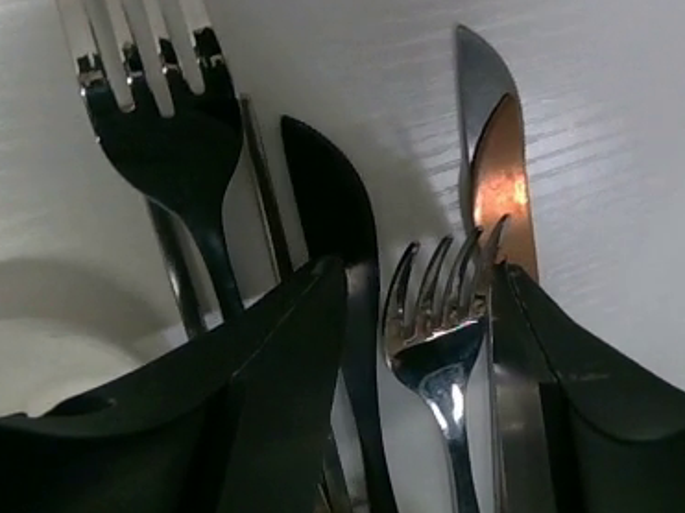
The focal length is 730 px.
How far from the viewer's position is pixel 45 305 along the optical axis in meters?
0.14

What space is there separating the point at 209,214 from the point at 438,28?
0.06 metres

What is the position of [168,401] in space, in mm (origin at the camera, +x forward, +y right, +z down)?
(81, -18, 15)

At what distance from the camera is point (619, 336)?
193mm

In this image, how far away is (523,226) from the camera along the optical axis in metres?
0.17

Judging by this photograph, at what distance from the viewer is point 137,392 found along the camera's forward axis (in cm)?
8.5

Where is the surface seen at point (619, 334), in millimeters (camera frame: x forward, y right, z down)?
(192, 76, 22)

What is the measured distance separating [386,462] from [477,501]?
1.22 inches

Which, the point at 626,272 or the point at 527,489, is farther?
the point at 626,272

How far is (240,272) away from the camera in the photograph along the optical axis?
150mm

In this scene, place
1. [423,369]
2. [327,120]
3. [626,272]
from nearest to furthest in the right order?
[327,120] < [423,369] < [626,272]

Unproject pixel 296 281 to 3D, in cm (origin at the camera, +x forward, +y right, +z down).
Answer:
(13.1, -0.8, 0.4)

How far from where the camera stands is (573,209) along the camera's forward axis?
0.555 ft

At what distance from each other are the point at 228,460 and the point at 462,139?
0.09m

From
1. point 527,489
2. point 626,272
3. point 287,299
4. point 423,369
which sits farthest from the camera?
point 626,272

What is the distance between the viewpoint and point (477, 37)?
14.3 cm

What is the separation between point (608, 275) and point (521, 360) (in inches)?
3.92

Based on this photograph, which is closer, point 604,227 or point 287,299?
point 287,299

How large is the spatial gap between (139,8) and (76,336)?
2.50 inches

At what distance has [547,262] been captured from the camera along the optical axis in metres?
0.17

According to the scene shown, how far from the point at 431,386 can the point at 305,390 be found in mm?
56

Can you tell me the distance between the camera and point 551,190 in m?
0.17

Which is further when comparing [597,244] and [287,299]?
[597,244]
